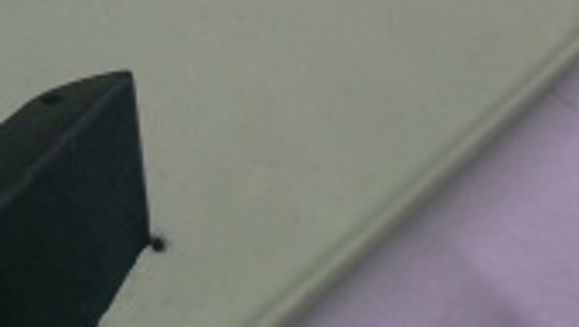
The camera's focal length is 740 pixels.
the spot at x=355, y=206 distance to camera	16 cm
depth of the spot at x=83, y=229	8 cm
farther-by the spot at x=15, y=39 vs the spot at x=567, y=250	4 cm
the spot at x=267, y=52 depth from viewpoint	18 cm
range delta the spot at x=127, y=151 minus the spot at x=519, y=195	-7 cm
